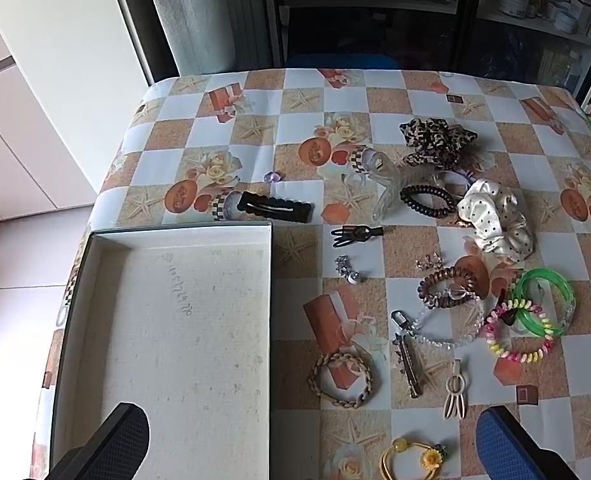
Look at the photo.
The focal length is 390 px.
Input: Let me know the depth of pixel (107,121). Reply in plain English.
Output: 71.7 centimeters or so.
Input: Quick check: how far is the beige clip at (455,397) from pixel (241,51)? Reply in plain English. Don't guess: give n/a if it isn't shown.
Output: About 64.8 centimeters, straight-line.
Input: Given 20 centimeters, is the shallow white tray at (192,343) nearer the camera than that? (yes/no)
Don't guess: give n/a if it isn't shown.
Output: no
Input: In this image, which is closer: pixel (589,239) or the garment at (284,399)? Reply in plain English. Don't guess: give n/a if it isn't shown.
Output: n/a
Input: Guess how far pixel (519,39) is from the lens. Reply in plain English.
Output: Approximately 84.3 centimeters.
